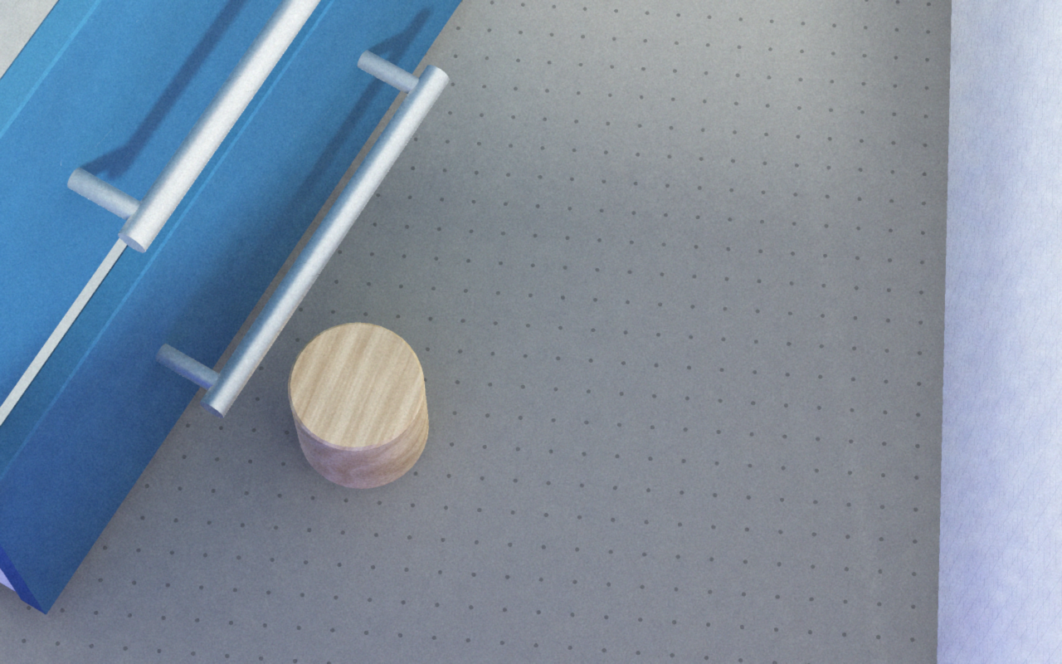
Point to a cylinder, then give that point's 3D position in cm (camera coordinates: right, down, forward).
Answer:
[359, 405], at (-6.9, 2.9, 107.7)

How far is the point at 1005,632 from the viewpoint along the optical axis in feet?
3.014

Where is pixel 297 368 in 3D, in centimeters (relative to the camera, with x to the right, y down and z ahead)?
(-9.4, 1.5, 108.3)

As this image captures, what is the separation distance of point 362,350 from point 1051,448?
1.086 ft

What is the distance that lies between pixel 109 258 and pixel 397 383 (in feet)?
0.491

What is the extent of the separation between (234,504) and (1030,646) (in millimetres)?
379

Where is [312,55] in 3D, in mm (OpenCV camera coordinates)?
(-84, -107, 1039)

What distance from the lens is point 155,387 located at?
42.10 inches

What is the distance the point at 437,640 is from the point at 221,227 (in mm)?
193

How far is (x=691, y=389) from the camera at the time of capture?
1.135 meters

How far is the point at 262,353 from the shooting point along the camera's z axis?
1.051 metres

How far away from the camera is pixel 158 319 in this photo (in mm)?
1030

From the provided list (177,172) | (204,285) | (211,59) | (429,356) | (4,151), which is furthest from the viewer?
(429,356)

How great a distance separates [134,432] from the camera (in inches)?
42.31

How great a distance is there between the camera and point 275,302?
1055 mm

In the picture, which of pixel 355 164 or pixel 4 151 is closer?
pixel 4 151

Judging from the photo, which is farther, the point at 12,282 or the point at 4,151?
the point at 12,282

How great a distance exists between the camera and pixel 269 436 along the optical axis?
112.8 centimetres
